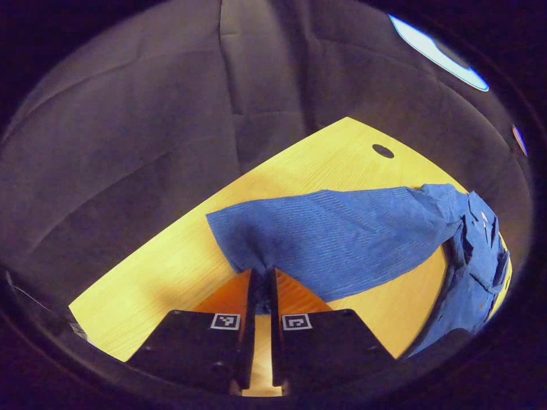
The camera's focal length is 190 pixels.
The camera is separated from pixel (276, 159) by 256 millimeters.
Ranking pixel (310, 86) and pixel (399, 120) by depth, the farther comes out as pixel (310, 86).
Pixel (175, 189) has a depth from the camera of 510 millimeters.
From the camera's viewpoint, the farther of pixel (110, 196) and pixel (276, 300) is pixel (110, 196).
